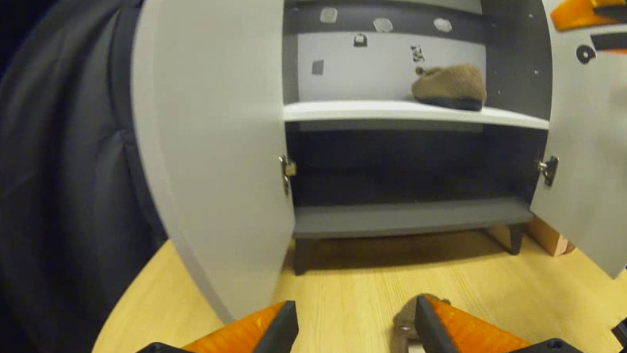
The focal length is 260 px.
| the wooden floor at pixel (341, 297) camera range | 408 millimetres. |
| camera-nearest of pixel (280, 155) and pixel (356, 193) | Pixel (280, 155). |
| measured depth of pixel (379, 278) | 447 millimetres. |
| pixel (358, 284)-pixel (392, 313) closer to camera | Pixel (392, 313). |
| the wooden floor at pixel (341, 297) / pixel (356, 193) distance | 251 millimetres. |
| sensor-to-pixel (204, 260) distance | 165 millimetres. |
